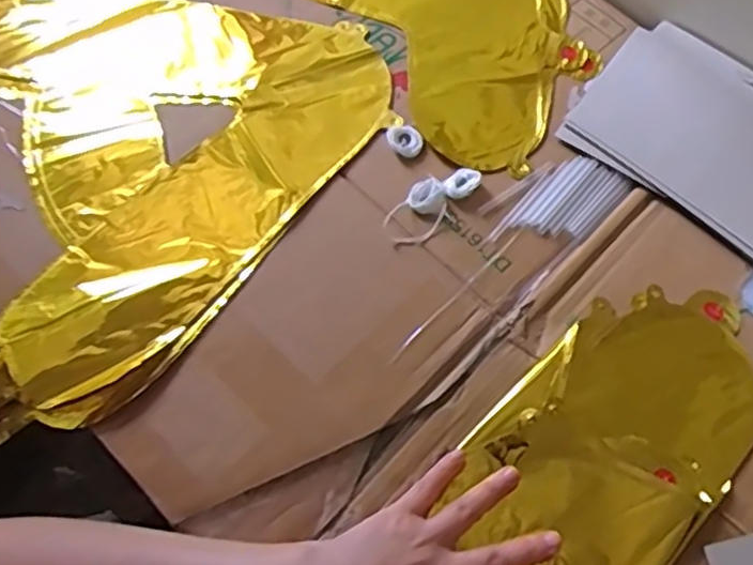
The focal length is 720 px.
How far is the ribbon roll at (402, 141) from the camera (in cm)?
58.7
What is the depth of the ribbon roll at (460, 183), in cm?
57.0
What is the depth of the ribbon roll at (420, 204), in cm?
55.5
